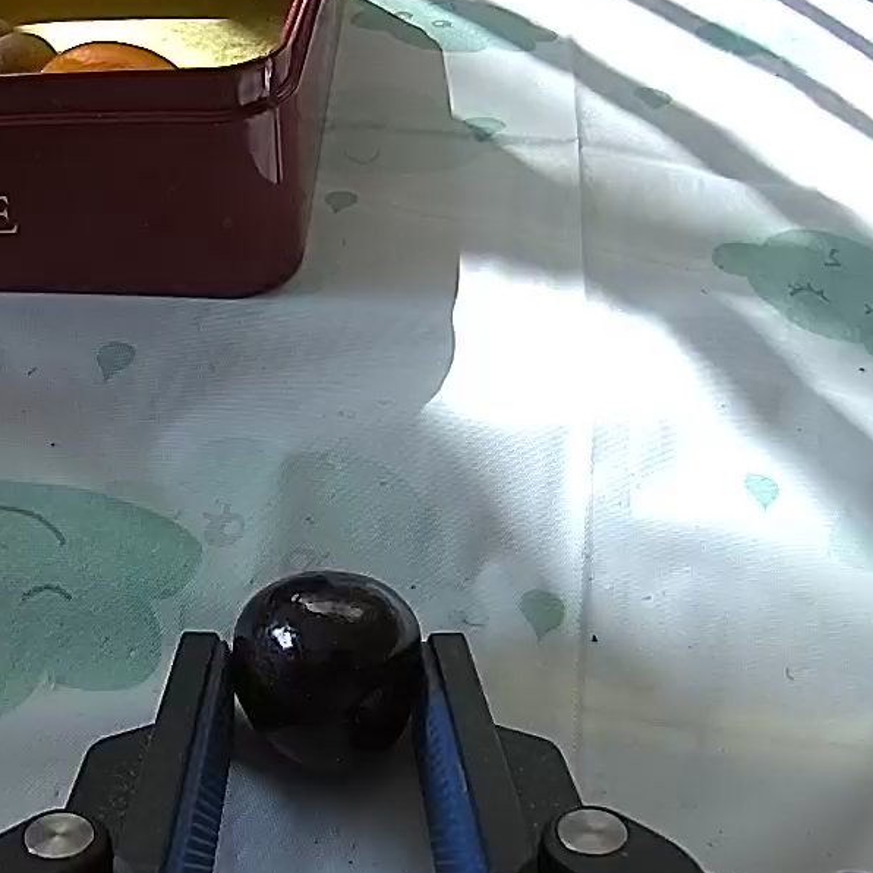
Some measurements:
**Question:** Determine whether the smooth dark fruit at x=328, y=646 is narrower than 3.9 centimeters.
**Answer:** Yep

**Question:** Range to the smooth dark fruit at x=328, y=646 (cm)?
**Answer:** 10.8 centimeters from the camera.

